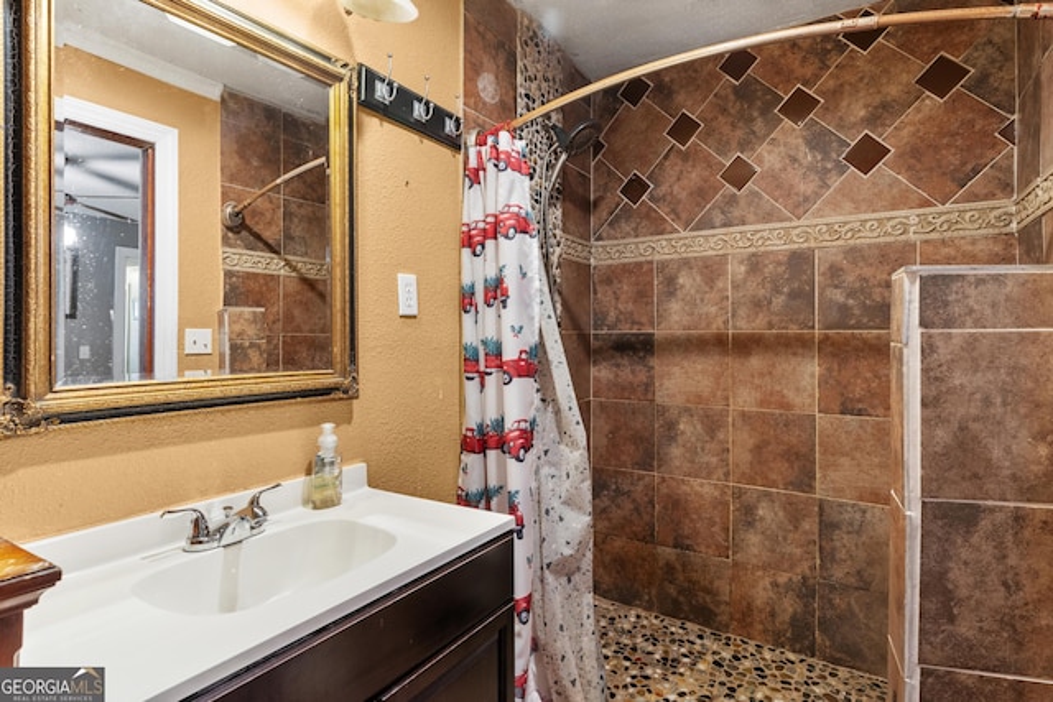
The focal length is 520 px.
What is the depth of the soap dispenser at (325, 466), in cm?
120.9
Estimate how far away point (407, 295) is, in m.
1.48
